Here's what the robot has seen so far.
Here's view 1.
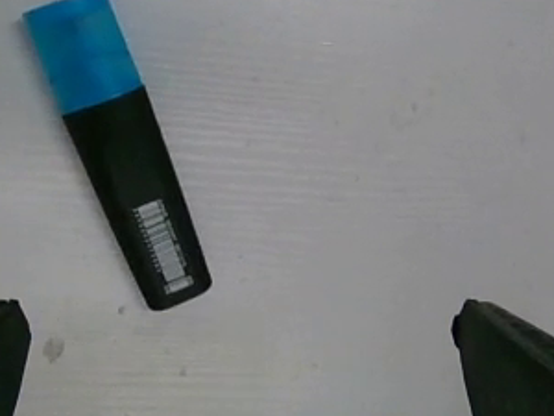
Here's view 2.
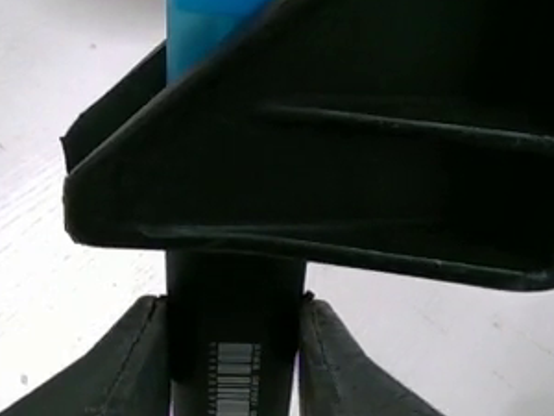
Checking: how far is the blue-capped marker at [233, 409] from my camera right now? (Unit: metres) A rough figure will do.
0.14 meters

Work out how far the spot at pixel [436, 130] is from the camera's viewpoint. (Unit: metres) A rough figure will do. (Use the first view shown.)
0.27 meters

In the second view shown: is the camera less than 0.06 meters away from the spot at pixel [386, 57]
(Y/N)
N

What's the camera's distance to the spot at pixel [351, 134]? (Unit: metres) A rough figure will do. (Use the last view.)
0.11 meters

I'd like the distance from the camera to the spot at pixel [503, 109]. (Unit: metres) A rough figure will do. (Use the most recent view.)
0.11 meters

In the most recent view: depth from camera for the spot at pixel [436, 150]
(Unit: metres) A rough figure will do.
0.12 meters

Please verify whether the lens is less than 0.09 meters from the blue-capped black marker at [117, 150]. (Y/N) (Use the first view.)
N

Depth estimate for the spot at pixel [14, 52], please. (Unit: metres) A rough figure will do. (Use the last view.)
0.42 meters

